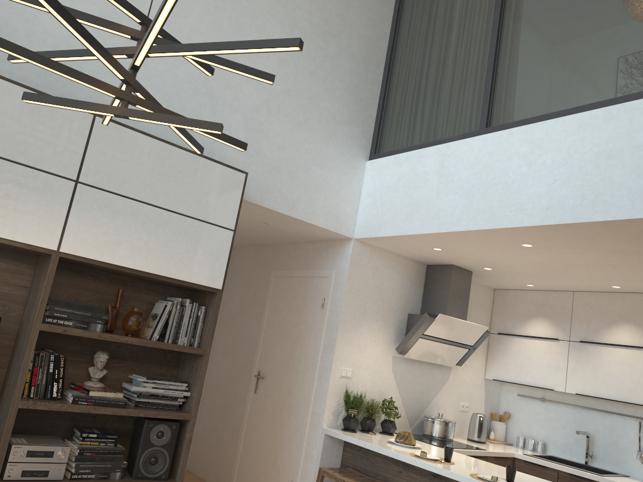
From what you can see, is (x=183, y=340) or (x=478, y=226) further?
(x=478, y=226)

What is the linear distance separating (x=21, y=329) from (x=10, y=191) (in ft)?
2.51

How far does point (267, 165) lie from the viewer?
166 inches

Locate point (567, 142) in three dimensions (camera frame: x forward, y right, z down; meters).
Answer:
(3.40, 1.50, -0.60)

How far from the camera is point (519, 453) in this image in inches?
198

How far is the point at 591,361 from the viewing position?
5.00m

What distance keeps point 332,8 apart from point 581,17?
1.99 m

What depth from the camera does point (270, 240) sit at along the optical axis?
5447mm

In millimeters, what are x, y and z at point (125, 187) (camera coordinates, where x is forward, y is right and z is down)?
(3172, -1118, -306)

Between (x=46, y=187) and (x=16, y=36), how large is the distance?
3.18 ft

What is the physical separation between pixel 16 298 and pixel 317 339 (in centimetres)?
239

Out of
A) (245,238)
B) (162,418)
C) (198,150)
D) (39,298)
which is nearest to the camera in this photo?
(198,150)

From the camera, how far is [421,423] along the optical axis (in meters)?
5.14

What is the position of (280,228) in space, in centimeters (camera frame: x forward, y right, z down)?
(484, -36, -11)

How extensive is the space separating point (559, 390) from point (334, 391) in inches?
86.6

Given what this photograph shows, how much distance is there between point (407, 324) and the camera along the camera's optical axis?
507cm

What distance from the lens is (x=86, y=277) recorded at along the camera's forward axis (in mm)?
3333

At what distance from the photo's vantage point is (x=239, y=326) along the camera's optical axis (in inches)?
227

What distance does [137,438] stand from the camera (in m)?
3.30

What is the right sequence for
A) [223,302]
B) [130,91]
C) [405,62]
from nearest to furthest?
1. [130,91]
2. [405,62]
3. [223,302]

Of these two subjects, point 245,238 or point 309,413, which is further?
point 245,238

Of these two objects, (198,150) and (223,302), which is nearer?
(198,150)

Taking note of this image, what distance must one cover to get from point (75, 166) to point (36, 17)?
0.99 meters
